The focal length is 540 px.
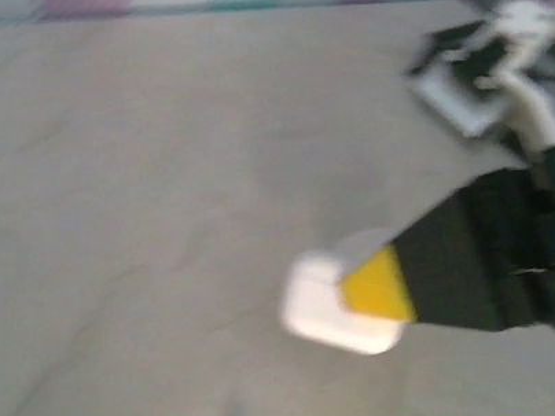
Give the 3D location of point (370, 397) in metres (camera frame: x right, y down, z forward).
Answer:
(0.051, 0.105, 0.299)

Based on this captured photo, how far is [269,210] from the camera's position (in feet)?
1.234

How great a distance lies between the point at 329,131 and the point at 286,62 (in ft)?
0.324

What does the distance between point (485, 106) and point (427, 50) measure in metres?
0.325

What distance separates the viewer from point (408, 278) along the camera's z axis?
23.5 cm

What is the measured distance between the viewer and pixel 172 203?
1.156 ft

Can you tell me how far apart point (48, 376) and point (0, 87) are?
236 millimetres

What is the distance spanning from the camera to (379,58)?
58.3 cm

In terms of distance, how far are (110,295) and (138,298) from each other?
0.015m

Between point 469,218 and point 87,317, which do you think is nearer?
point 469,218

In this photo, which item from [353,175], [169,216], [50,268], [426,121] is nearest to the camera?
[50,268]

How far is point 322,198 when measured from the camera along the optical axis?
0.402 meters

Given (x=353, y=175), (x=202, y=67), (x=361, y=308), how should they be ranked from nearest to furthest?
1. (x=361, y=308)
2. (x=353, y=175)
3. (x=202, y=67)

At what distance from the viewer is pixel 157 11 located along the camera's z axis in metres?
0.538

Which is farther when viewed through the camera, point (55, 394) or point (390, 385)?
point (390, 385)

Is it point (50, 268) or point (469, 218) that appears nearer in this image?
point (469, 218)

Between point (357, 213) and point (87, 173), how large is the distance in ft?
0.633

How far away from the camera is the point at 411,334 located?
340mm

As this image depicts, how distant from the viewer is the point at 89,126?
0.380 metres

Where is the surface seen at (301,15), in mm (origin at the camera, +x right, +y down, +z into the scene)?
(24, -203, 599)

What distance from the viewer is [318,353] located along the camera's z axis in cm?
30.7

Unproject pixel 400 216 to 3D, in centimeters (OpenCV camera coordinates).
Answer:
(9.0, 0.7, 41.6)

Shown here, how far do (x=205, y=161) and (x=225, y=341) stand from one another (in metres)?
0.147
